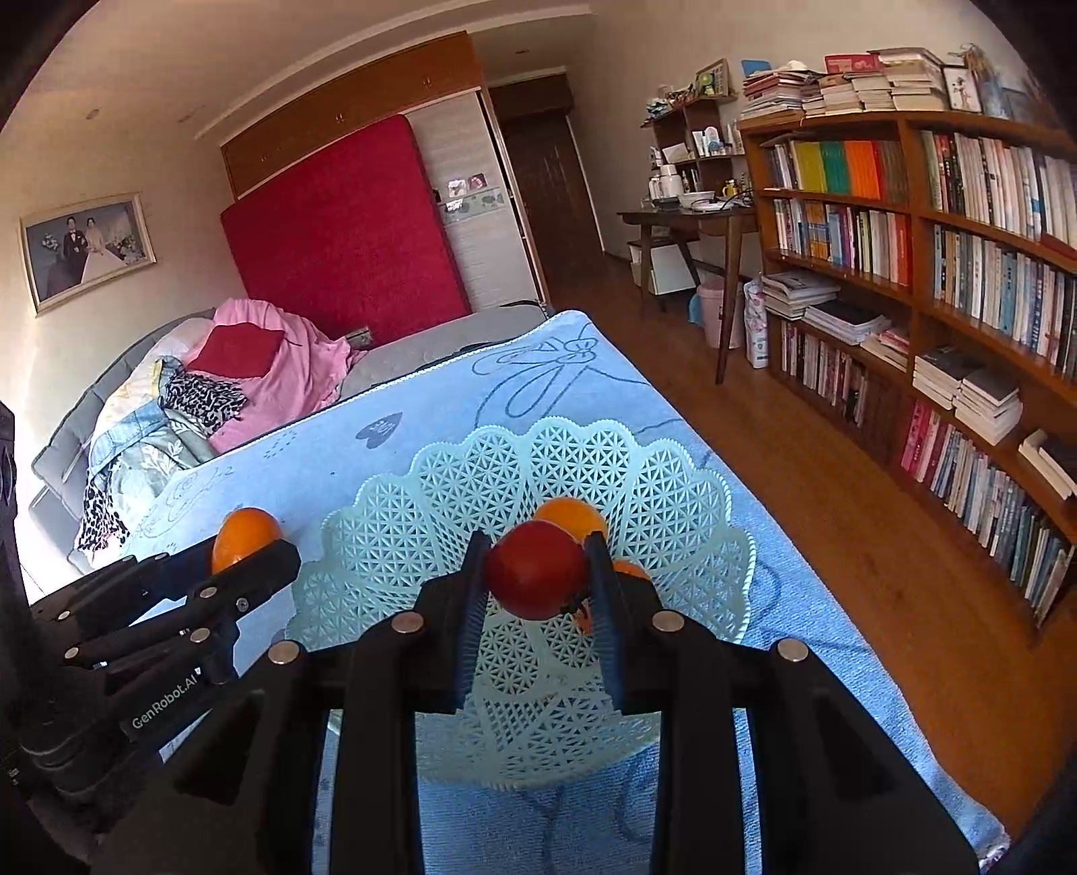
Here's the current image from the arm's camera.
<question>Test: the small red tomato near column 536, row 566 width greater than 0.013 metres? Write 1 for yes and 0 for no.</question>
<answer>1</answer>
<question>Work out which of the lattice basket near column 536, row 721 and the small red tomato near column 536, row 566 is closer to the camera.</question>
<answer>The small red tomato.</answer>
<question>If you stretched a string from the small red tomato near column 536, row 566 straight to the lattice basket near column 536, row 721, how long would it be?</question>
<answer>Looks like 0.098 metres.</answer>
